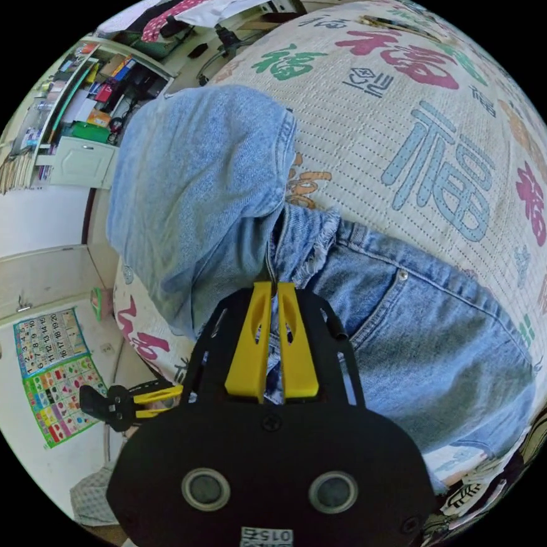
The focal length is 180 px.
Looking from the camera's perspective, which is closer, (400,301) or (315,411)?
(315,411)

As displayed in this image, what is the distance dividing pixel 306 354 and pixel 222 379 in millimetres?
37

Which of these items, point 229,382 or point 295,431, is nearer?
point 295,431

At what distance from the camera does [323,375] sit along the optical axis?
61 mm

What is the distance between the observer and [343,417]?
0.041m

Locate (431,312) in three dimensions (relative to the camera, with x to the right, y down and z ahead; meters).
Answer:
(0.162, 0.036, 0.133)

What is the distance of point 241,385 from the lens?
0.189 feet

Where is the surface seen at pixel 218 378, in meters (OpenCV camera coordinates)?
(-0.022, 0.041, 0.060)

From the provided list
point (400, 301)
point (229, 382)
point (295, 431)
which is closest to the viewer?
point (295, 431)

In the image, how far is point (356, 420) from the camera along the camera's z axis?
0.130 ft

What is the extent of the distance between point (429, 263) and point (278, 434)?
19.0 centimetres

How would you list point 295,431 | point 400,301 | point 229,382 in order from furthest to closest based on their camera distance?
point 400,301, point 229,382, point 295,431

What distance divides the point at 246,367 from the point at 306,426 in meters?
0.033

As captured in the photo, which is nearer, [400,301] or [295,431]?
[295,431]

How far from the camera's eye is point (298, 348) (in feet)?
0.237

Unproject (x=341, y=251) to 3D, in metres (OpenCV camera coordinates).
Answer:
(0.062, -0.021, 0.153)

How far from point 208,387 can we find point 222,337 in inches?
0.98

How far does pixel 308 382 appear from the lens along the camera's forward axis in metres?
0.059

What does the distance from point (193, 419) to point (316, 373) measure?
0.049 m

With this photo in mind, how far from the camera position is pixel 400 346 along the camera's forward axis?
0.470 feet

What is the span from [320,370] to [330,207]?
15.1 cm

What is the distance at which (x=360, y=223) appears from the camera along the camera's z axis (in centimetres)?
15.8

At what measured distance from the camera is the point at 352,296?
0.500 ft
